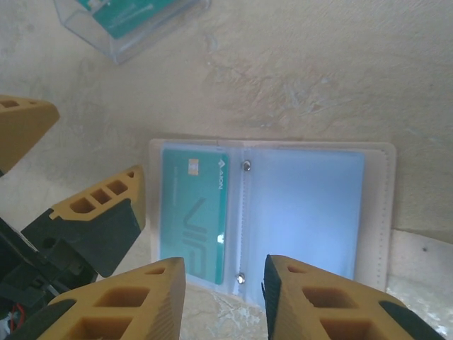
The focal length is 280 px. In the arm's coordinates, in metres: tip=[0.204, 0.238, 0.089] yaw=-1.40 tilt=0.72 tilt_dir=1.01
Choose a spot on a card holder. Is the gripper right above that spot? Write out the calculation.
Card holder: at (280, 180)
Going straight down, the gripper lands at: (299, 228)
Offset right in the image ≈ -0.011 m
Offset up in the image ≈ 0.026 m
Image right, in the arm's axes = (cos(yaw), sin(yaw)) = (cos(-1.40), sin(-1.40)) = (0.170, -0.985)
Image up, in the arm's axes = (-sin(yaw), cos(yaw)) = (0.985, 0.170)
Move = offset right * image right + offset up * image up = -0.011 * (0.170, -0.985) + 0.026 * (0.985, 0.170) = (0.024, 0.015) m
New position = tip + move = (0.204, 0.238) + (0.024, 0.015) = (0.228, 0.253) m
Length of the move = sqrt(0.024^2 + 0.015^2) = 0.028 m
Lined up (within 0.02 m)? 0.028 >= 0.02, so no
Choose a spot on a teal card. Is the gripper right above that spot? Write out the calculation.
Teal card: at (194, 175)
Going straight down, the gripper lands at: (299, 228)
Offset right in the image ≈ -0.071 m
Offset up in the image ≈ 0.029 m
Image right, in the arm's axes = (cos(yaw), sin(yaw)) = (cos(-1.40), sin(-1.40)) = (0.170, -0.985)
Image up, in the arm's axes = (-sin(yaw), cos(yaw)) = (0.985, 0.170)
Move = offset right * image right + offset up * image up = -0.071 * (0.170, -0.985) + 0.029 * (0.985, 0.170) = (0.016, 0.075) m
New position = tip + move = (0.204, 0.238) + (0.016, 0.075) = (0.220, 0.313) m
Length of the move = sqrt(0.016^2 + 0.075^2) = 0.077 m
Lined up (within 0.02 m)? 0.077 >= 0.02, so no
